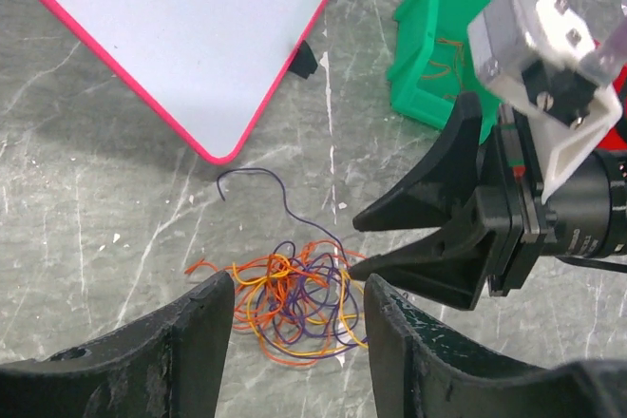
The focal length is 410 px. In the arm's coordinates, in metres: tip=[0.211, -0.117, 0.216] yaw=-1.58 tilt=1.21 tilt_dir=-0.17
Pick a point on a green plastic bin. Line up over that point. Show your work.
Green plastic bin: pixel (421, 66)
Spot straight below the gripper: (203, 318)
Gap right in the image: about 0.178 m
Gap up in the image: about 0.249 m
Image right, in the arm's axes = (cos(yaw), sin(yaw)) = (cos(-1.58), sin(-1.58)) = (-0.009, -1.000)
Image up, in the arm's axes = (-sin(yaw), cos(yaw)) = (1.000, -0.009)
Move = gap right * image right + gap up * image up = 0.178 * (-0.009, -1.000) + 0.249 * (1.000, -0.009) = (0.247, -0.180) m
New position = tip + move = (0.211, -0.117) + (0.247, -0.180) = (0.458, -0.297) m
Length of the move = sqrt(0.247^2 + (-0.180)^2) = 0.306 m
Already lined up (within 0.02 m)? 0.306 >= 0.02, so no
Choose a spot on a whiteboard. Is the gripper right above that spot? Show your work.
Whiteboard: pixel (199, 52)
Spot straight below the gripper: (203, 318)
Gap right in the image: about -0.032 m
Gap up in the image: about 0.194 m
Image right, in the arm's axes = (cos(yaw), sin(yaw)) = (cos(-1.58), sin(-1.58)) = (-0.009, -1.000)
Image up, in the arm's axes = (-sin(yaw), cos(yaw)) = (1.000, -0.009)
Move = gap right * image right + gap up * image up = -0.032 * (-0.009, -1.000) + 0.194 * (1.000, -0.009) = (0.194, 0.030) m
New position = tip + move = (0.211, -0.117) + (0.194, 0.030) = (0.405, -0.087) m
Length of the move = sqrt(0.194^2 + 0.030^2) = 0.196 m
Lined up (within 0.02 m)? 0.196 >= 0.02, so no
